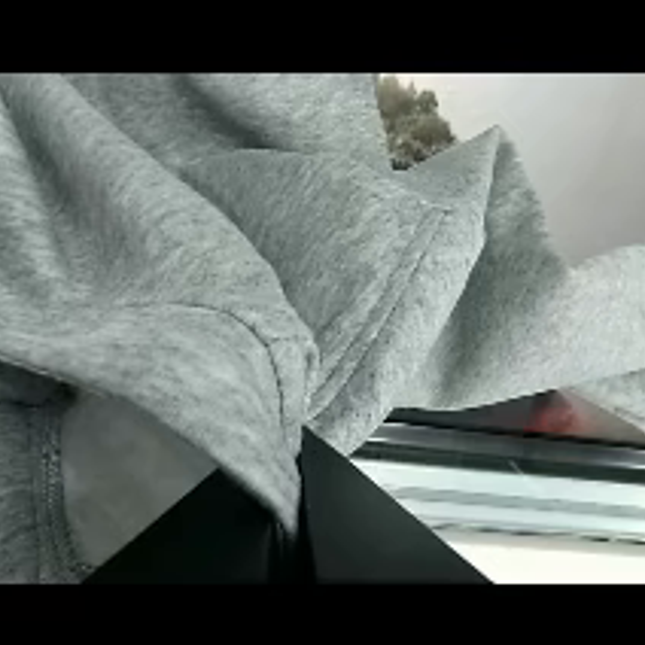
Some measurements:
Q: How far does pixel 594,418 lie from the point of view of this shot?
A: About 40.0 centimeters
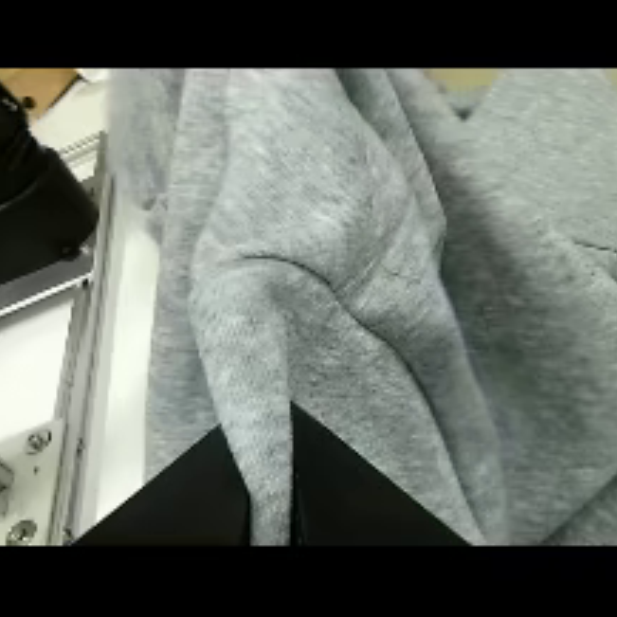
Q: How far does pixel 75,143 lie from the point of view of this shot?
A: About 83.2 centimeters
